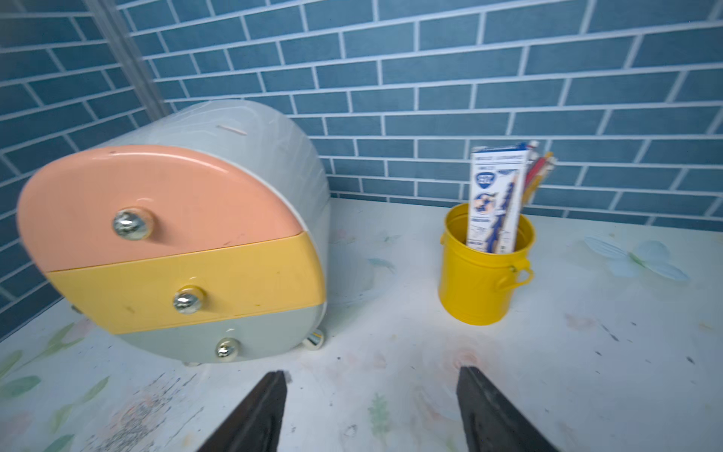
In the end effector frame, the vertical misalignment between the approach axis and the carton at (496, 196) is 0.003 m up.
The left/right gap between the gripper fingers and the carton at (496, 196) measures 0.135 m right.
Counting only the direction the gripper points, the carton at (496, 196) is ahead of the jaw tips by 0.191 m.
